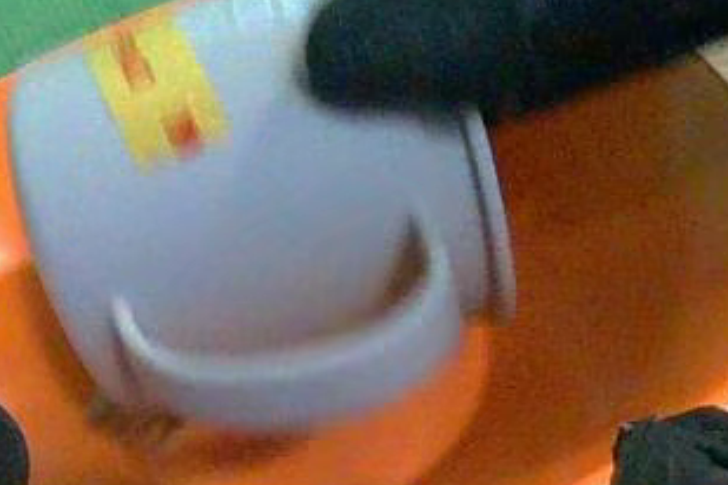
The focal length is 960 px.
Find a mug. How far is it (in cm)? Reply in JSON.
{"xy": [267, 260], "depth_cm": 16.1}
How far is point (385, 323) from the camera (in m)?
0.158
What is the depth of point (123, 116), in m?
0.161
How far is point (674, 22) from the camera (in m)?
0.135
